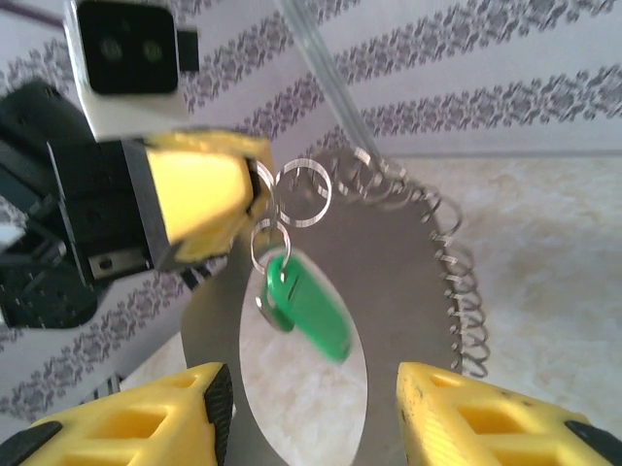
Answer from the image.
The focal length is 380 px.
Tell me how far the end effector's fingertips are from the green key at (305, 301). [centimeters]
approx 4.1cm

